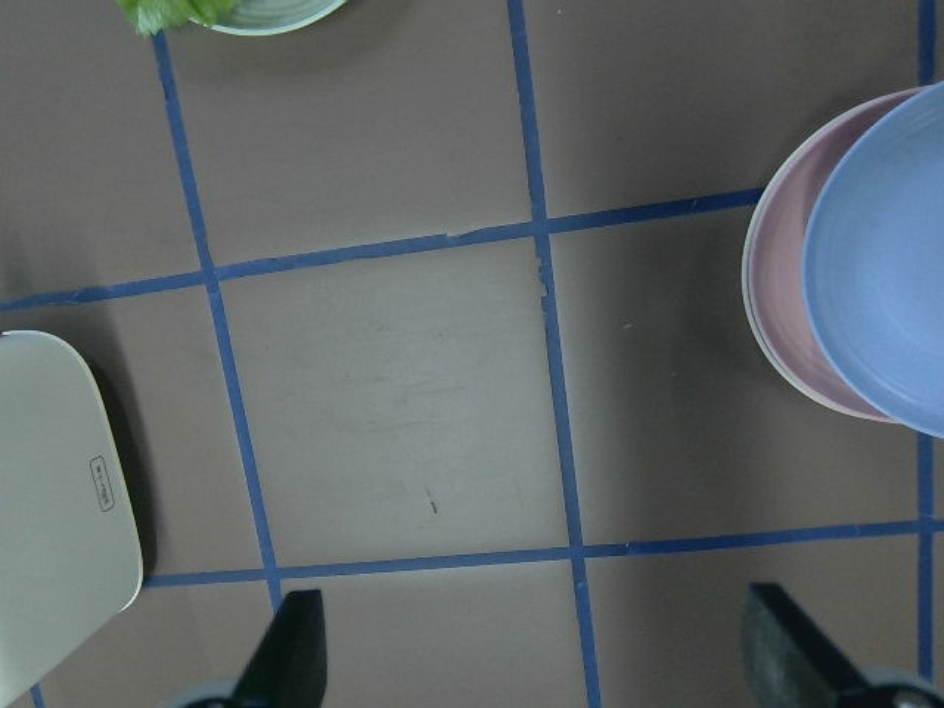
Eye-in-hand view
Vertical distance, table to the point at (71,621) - 9 cm.
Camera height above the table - 47 cm.
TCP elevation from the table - 33 cm.
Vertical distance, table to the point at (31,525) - 11 cm.
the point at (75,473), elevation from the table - 6 cm.
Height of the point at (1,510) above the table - 12 cm.
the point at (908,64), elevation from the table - 0 cm.
